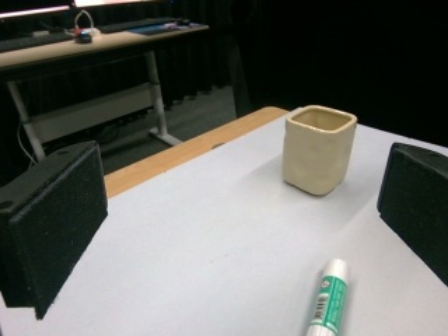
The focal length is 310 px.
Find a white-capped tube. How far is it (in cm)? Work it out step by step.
Pixel: (331, 290)
Edge pixels: (318, 296), (344, 302)
Apparent span = √((344 − 318)² + (302 − 296)²) = 27 px
True span ≈ 2.4 cm
Depth = focal length × true span / apparent span = 310 × 2.4 / 27 = 27.6 cm
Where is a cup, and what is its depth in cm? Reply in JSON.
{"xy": [325, 167], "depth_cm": 41.7}
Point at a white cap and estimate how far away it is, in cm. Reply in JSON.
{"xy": [338, 268], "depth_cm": 31.1}
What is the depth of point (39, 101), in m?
1.80
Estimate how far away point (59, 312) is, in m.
0.31
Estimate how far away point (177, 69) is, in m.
2.44
